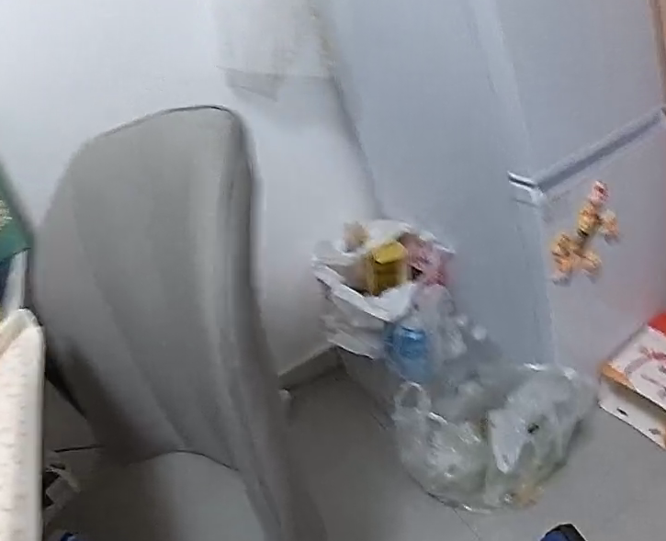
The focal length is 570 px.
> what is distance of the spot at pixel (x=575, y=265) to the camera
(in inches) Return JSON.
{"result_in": 37.5}
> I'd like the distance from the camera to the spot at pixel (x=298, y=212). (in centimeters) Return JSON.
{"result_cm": 132.5}
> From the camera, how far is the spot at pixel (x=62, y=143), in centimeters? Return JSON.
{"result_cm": 104.2}
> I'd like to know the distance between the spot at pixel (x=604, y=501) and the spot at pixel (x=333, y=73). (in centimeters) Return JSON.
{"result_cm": 105.3}
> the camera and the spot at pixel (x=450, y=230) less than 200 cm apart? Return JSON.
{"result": true}
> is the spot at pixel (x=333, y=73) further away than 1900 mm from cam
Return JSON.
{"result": false}
